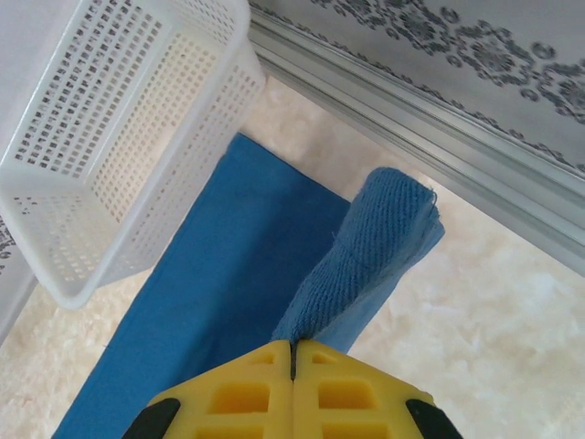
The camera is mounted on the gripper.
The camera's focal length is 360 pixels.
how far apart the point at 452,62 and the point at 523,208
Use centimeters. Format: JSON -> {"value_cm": 12.8}
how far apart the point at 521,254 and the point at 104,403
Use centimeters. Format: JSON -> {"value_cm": 50.4}
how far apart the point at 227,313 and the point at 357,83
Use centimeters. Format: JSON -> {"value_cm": 27.8}
